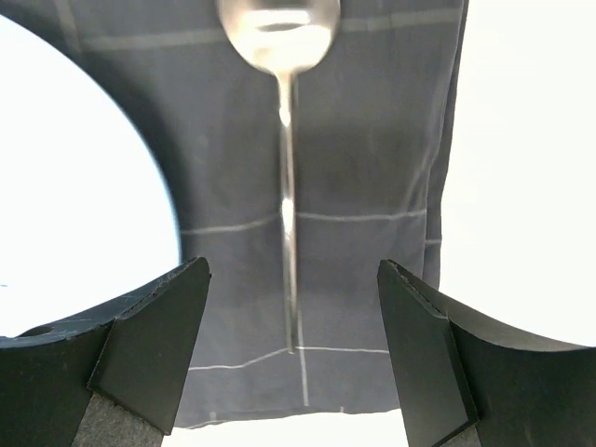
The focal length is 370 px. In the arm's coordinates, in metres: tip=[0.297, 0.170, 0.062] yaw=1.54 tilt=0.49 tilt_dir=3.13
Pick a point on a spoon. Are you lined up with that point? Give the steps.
Spoon: at (288, 205)
Where the gripper would land: (296, 222)
Error right in the picture ≈ -0.004 m
Error up in the picture ≈ 0.010 m
Picture right, in the arm's axes = (cos(yaw), sin(yaw)) = (cos(1.54), sin(1.54)) = (0.031, 1.000)
Picture up, in the arm's axes = (-sin(yaw), cos(yaw)) = (-1.000, 0.031)
Move = error right × picture right + error up × picture up = -0.004 × (0.031, 1.000) + 0.010 × (-1.000, 0.031) = (-0.010, -0.004) m
New position = tip + move = (0.297, 0.170) + (-0.010, -0.004) = (0.287, 0.166) m
Distance to move = √((-0.010)² + (-0.004)²) = 0.011 m
Lined up (within 0.02 m)? 0.011 < 0.02, so yes
